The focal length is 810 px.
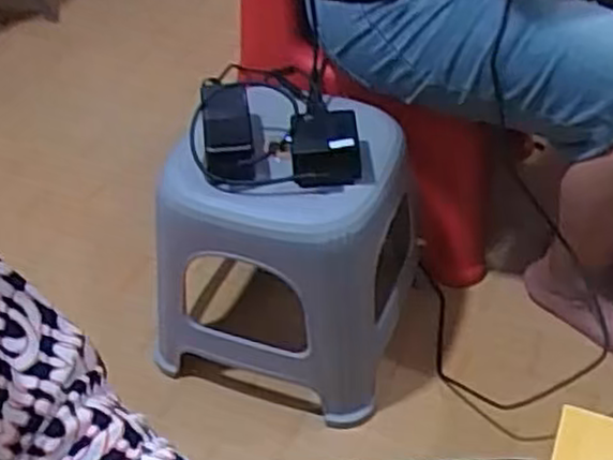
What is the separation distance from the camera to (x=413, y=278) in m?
1.200

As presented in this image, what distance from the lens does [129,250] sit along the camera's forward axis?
1.264 m

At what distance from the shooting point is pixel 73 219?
1319mm

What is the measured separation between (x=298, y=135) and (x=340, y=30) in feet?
0.564

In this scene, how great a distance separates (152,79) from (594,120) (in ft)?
3.345

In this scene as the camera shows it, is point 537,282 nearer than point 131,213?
Yes

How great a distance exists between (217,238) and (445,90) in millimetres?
312

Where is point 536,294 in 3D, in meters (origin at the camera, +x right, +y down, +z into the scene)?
(0.322, 0.090, 1.140)

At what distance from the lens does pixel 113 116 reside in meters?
1.498

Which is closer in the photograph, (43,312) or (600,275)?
(43,312)

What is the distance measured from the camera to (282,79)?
104.6cm

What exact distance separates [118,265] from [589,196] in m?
0.701

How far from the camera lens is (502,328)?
1.144m

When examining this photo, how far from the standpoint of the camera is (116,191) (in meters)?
1.317

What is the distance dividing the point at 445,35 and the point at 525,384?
0.476 metres

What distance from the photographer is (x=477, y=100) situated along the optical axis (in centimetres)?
93.9

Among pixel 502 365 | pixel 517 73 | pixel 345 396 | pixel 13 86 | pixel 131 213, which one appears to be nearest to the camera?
pixel 517 73

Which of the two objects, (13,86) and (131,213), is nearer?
(131,213)

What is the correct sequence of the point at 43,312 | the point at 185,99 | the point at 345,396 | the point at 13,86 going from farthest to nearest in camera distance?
the point at 13,86
the point at 185,99
the point at 345,396
the point at 43,312

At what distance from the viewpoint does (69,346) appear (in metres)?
0.395

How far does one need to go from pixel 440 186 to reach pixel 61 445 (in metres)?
0.879

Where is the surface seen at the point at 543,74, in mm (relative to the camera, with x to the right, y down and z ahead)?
(255, -167, 875)

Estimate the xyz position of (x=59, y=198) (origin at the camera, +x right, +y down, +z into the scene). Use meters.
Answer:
(-0.412, -0.052, 1.342)
